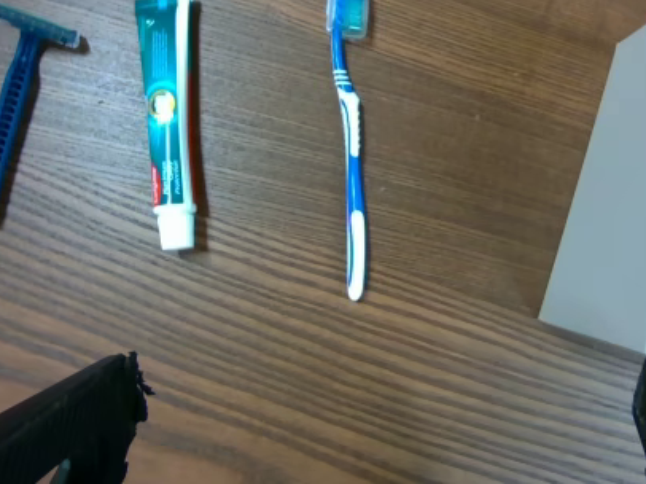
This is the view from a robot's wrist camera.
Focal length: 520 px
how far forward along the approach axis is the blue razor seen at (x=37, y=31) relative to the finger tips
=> Around 21.8 centimetres forward.
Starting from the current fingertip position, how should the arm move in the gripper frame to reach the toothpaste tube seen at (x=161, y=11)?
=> 12.7 centimetres left, 4.0 centimetres up and 23.2 centimetres forward in the gripper frame.
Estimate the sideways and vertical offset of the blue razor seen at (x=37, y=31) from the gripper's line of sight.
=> Adjust 19.0 centimetres left and 3.2 centimetres up.
